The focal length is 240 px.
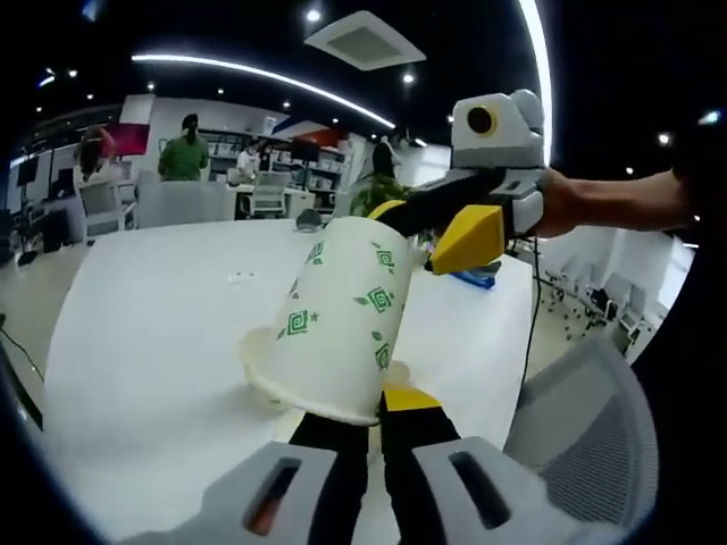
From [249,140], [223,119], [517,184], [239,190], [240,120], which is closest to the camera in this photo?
[517,184]

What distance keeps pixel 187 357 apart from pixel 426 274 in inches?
29.05

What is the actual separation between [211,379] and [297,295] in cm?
24.9

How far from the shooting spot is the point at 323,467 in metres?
0.047

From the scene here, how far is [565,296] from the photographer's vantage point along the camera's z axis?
343.9 cm

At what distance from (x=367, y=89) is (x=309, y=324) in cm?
471.3

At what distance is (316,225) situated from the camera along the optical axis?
3.489 feet

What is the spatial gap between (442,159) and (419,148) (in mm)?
711

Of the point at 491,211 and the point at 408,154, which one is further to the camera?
the point at 408,154

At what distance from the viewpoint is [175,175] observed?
59.15 inches

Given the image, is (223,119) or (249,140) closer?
(223,119)

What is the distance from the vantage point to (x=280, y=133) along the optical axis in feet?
15.365

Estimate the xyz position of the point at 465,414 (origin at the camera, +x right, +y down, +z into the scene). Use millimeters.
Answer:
(134, 199, 275)

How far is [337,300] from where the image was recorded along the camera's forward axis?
0.102 meters

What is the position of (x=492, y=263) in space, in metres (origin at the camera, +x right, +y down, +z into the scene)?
(0.452, -0.033, 0.803)

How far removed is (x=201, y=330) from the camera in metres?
0.314

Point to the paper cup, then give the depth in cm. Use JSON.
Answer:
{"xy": [347, 312], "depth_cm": 9.9}

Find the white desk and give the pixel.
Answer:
(149,341)

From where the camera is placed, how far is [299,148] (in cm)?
400.8
